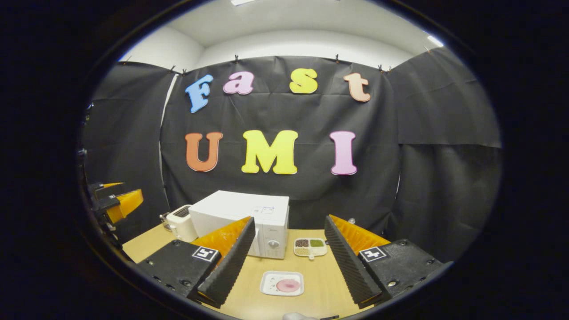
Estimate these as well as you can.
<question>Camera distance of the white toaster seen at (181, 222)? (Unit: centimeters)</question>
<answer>42.7cm</answer>
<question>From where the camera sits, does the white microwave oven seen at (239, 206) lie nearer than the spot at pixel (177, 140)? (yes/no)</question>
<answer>Yes</answer>
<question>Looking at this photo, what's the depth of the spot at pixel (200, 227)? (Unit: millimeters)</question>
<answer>458mm</answer>
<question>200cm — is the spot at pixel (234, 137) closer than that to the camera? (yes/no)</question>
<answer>Yes</answer>
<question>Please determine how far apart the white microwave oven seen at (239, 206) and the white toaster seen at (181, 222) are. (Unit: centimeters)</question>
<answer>28.7cm</answer>
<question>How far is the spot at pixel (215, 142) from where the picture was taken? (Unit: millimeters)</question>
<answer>859mm</answer>
